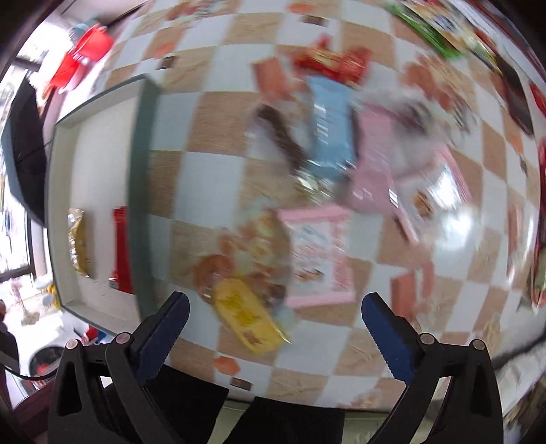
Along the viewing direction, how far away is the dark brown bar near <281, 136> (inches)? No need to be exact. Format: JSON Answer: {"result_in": 6}
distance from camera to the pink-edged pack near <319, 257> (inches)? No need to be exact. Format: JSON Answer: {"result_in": 7}
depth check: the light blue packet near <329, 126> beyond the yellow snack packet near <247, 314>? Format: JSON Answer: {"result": false}
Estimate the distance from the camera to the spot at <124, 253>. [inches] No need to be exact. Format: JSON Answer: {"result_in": 7}
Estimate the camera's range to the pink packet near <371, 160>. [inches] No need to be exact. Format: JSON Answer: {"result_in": 6}
